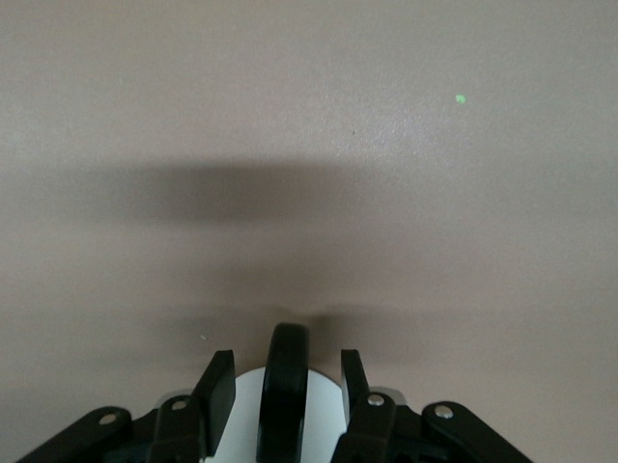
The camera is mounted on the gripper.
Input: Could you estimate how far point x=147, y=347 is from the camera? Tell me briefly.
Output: Looks like 20.5 cm.
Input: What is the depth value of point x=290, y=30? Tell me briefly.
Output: 17.5 cm.
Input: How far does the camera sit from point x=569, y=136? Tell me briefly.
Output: Close to 18.2 cm.
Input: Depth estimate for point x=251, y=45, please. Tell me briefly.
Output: Maybe 17.7 cm.
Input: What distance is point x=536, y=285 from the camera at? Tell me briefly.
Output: Around 19.5 cm.
